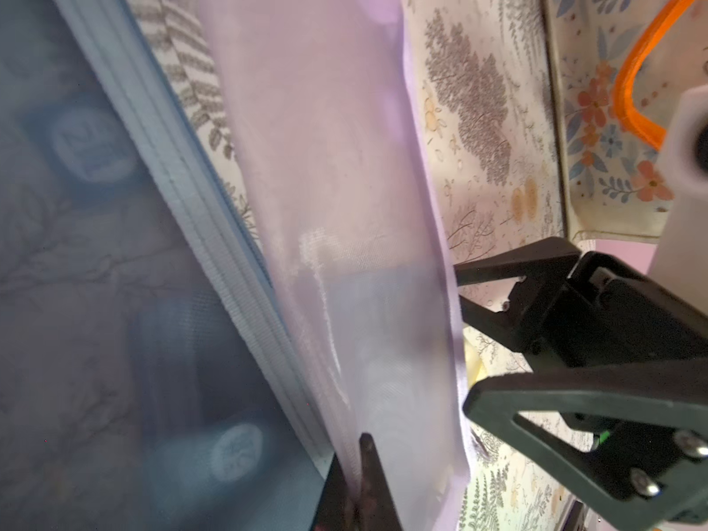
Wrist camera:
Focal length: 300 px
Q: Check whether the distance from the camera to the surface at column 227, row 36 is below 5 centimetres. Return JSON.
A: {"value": false}
